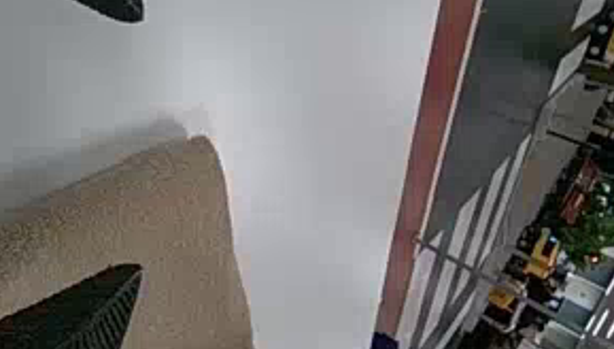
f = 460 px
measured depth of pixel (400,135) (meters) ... 0.60
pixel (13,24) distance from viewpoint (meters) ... 0.21
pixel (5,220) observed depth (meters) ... 0.25
